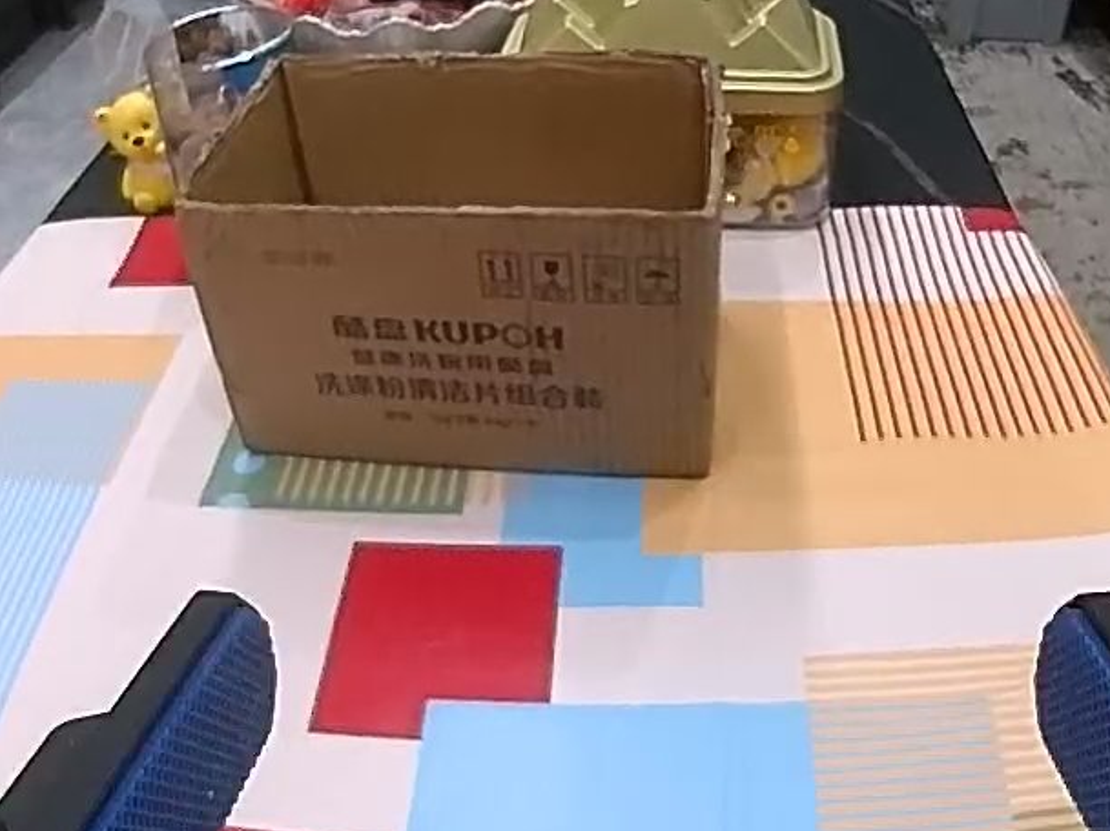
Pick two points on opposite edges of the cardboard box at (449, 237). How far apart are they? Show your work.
Real span ~ 20.8 cm
Edge pixels: (442, 464), (456, 58)
Span in pixels = sqrt((456 - 442)**2 + (464 - 58)**2) = 406 px
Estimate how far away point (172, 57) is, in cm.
66.9
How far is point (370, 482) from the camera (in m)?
0.526
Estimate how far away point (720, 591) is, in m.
0.470
